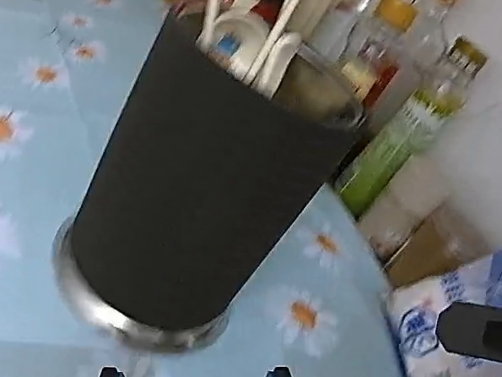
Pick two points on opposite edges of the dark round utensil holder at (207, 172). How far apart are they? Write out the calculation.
Real span: about 9.7 cm
Edge pixels: (107, 144), (285, 231)
Apparent span = sqrt((285 - 107)^2 + (231 - 144)^2) = 198 px
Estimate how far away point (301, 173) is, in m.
0.222
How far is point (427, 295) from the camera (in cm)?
38.5
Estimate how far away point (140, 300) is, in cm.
27.6
